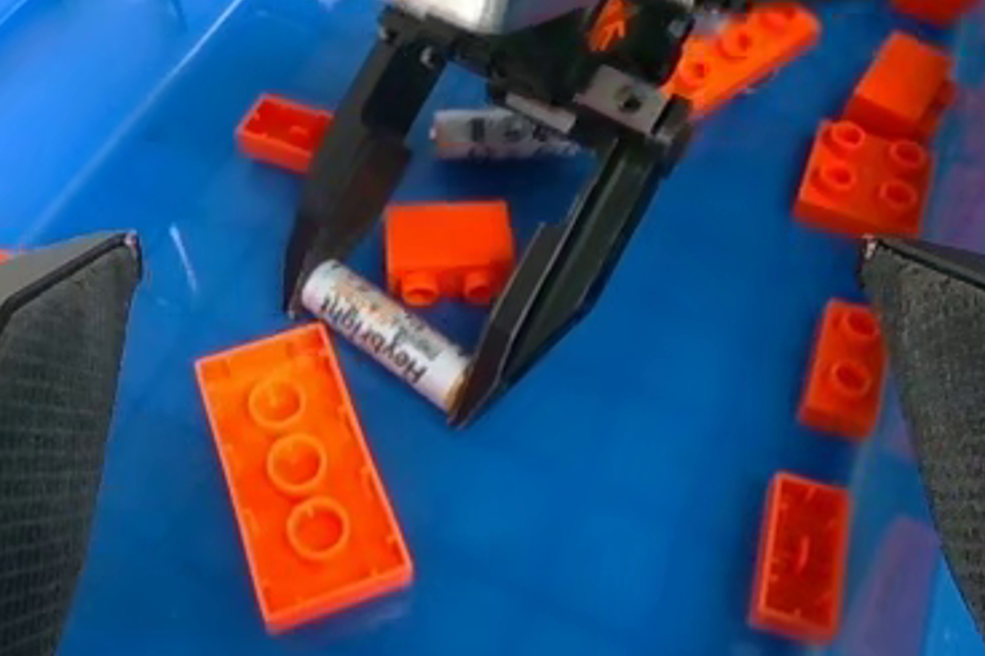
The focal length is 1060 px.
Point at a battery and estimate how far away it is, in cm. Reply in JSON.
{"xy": [341, 298], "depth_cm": 23.9}
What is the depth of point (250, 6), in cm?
32.1
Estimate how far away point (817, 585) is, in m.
0.20
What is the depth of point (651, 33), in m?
0.22
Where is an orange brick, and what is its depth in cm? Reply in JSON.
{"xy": [325, 544], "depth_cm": 20.3}
